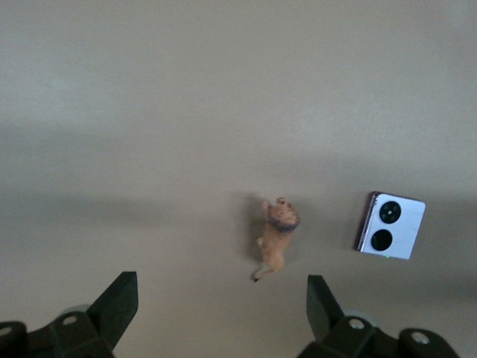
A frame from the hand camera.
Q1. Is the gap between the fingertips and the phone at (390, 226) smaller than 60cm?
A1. yes

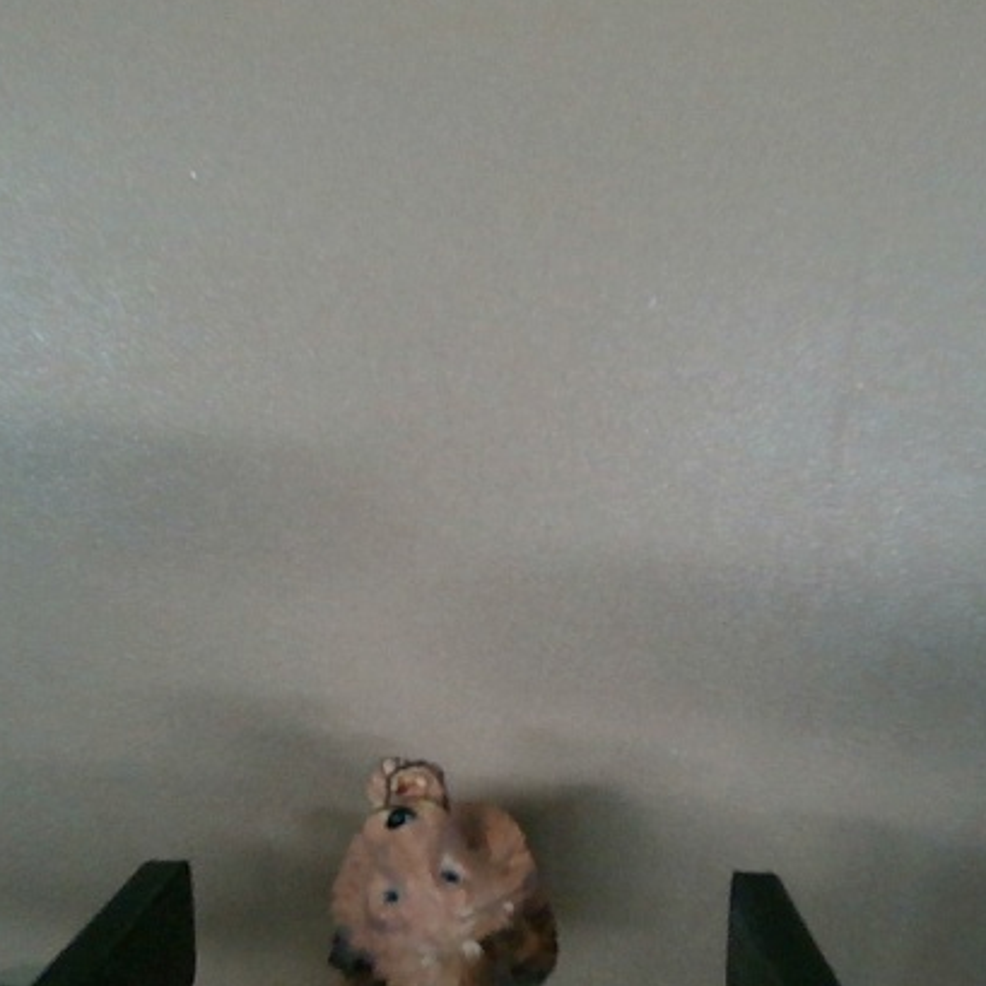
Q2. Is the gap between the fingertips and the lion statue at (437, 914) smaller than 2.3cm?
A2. no

